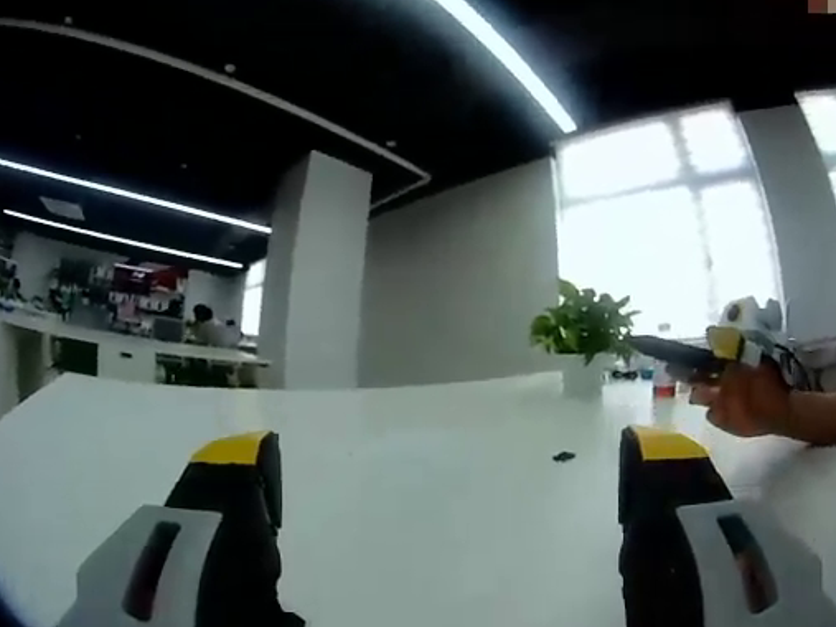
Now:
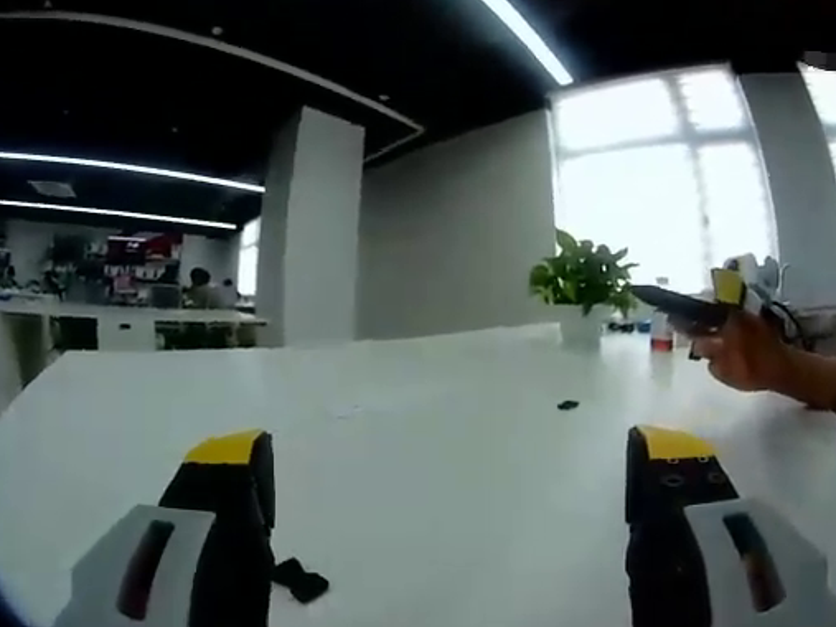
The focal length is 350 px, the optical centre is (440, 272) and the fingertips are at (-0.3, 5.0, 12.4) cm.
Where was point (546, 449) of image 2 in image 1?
[541, 498]
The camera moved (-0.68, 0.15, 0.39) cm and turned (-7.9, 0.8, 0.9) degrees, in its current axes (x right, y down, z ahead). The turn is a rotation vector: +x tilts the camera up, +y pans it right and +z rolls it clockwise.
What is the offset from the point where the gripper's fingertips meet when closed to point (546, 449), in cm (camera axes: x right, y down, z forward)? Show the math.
In image 1: (541, 498)
Lens distortion: too large to triangulate
Estimated depth ≈ 30.0 cm
Right of the camera ≈ 10.4 cm
Down from the camera ≈ 17.3 cm
From the fingertips = (right, down, depth) − fingertips = (10.4, 17.3, 30.0) − (-0.3, 5.0, 12.4) = (10.7, 12.3, 17.6) cm
Between the fingers? no
